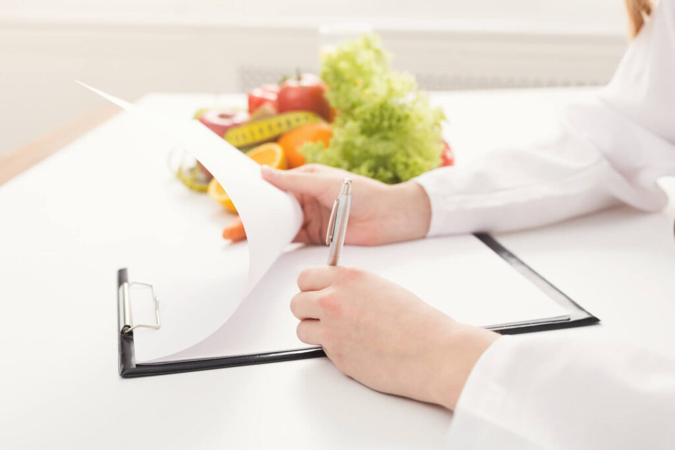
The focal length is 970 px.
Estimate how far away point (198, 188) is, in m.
0.956
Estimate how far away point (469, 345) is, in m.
0.595
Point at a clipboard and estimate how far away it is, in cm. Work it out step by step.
Location: (316, 350)
Opposite edges: (120, 344), (590, 313)
Apparent size = sqrt((590 - 120)^2 + (344 - 313)^2) = 471 px
True size ≈ 32.0 cm
Depth = focal length * true size / apparent size = 970 * 32.0 / 471 = 65.9 cm
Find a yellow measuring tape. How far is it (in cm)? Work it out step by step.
Location: (269, 128)
Opposite edges: (225, 140), (317, 114)
Apparent size = sqrt((317 - 225)^2 + (140 - 114)^2) = 96 px
True size ≈ 9.7 cm
Depth = focal length * true size / apparent size = 970 * 9.7 / 96 = 98.0 cm
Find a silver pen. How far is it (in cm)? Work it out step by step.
Location: (339, 223)
Opposite edges: (331, 265), (347, 178)
Apparent size = sqrt((347 - 331)^2 + (265 - 178)^2) = 88 px
True size ≈ 5.8 cm
Depth = focal length * true size / apparent size = 970 * 5.8 / 88 = 63.9 cm
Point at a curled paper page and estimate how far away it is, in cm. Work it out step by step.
Location: (256, 217)
Opposite edges: (199, 340), (225, 142)
Apparent size = sqrt((225 - 199)^2 + (340 - 142)^2) = 200 px
True size ≈ 14.3 cm
Depth = focal length * true size / apparent size = 970 * 14.3 / 200 = 69.4 cm
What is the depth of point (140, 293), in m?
0.714
